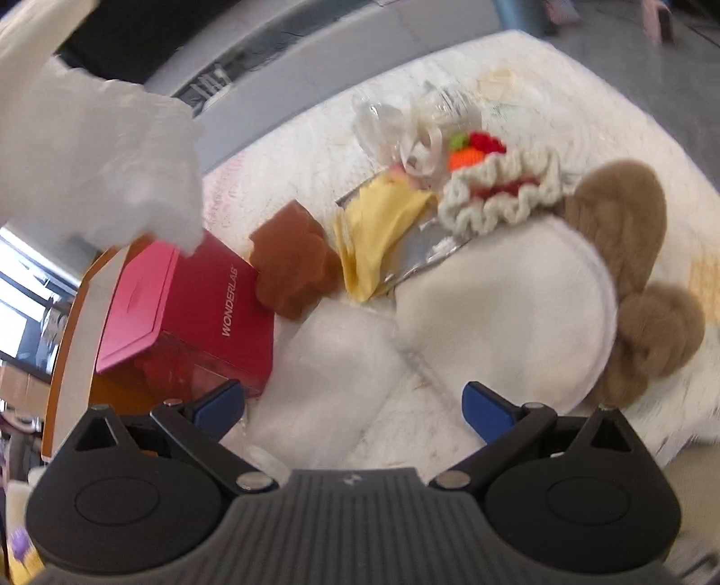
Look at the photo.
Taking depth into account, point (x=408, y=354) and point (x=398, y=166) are 15.3 centimeters apart.
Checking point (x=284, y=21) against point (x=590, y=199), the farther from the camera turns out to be point (x=284, y=21).
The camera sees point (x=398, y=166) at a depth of 26.2 centimeters.
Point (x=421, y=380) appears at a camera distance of 21.5 centimeters.
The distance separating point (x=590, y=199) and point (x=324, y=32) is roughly 164.0 centimeters.
